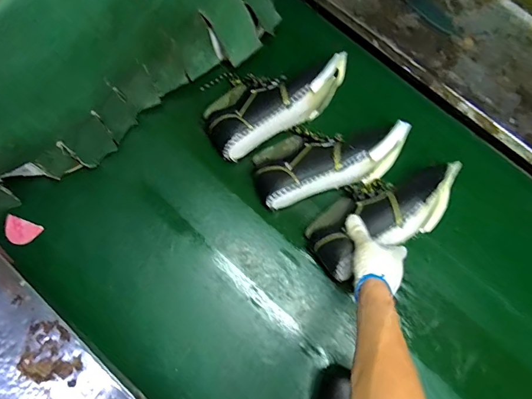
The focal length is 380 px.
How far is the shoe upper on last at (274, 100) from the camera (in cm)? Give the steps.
Opposite edges: (207, 136), (347, 58)
True size ≈ 30.4 cm
Size in the image = sqrt((347 - 207)^2 + (136 - 58)^2) = 160 px
Distance = focal length * true size / size in the image = 380 * 30.4 / 160 = 72.2 cm
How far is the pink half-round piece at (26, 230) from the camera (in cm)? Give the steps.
Opposite edges: (5, 218), (42, 233)
True size ≈ 7.5 cm
Size in the image = sqrt((42 - 5)^2 + (233 - 218)^2) = 40 px
Distance = focal length * true size / size in the image = 380 * 7.5 / 40 = 71.2 cm
